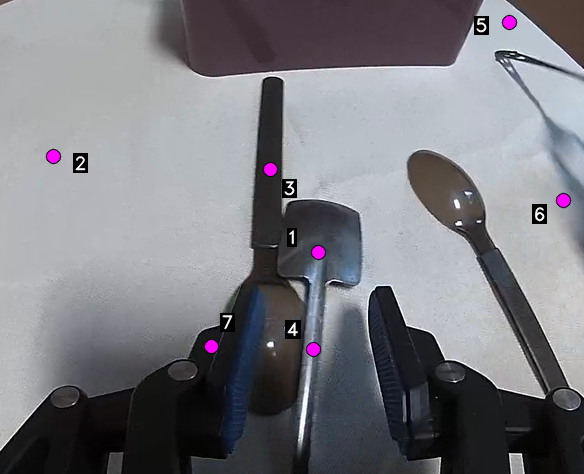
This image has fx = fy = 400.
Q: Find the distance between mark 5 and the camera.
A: 28.5cm.
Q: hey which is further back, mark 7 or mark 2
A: Mark 2.
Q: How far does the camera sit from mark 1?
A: 15.5cm.
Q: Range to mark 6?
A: 18.0cm.
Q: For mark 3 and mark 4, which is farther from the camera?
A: Mark 3.
